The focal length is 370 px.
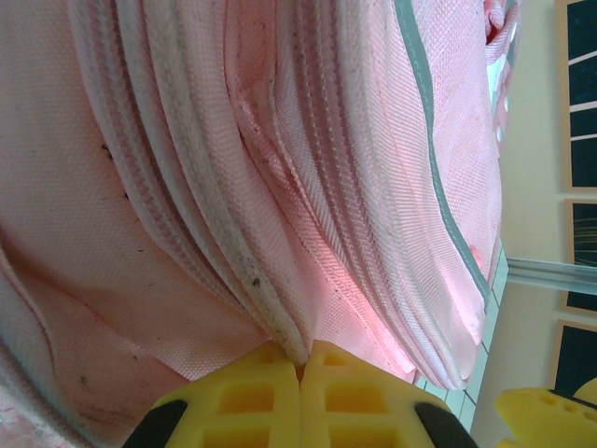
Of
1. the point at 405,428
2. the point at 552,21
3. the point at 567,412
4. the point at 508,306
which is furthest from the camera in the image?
the point at 508,306

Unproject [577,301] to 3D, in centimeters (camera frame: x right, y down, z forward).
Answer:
(57.6, 15.3, 74.8)

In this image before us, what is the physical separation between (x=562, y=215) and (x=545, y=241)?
96 mm

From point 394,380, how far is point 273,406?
0.024 metres

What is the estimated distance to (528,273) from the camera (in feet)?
2.638

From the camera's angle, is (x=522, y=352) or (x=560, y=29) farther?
(x=522, y=352)

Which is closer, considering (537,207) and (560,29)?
(560,29)

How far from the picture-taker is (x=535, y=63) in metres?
0.449

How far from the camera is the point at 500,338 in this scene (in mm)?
766

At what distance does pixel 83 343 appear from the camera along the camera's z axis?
8.8 cm

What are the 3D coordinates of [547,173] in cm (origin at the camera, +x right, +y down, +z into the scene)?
(39.8, -8.4, 58.2)

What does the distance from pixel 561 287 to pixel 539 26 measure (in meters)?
0.578

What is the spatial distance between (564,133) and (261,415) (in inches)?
24.17

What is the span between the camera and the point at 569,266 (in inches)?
29.88

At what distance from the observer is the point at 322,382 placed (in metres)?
0.071

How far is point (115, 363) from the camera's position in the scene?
9.3 cm

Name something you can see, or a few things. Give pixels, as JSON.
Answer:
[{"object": "fabric", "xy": [280, 187]}]

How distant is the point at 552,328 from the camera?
0.742 m
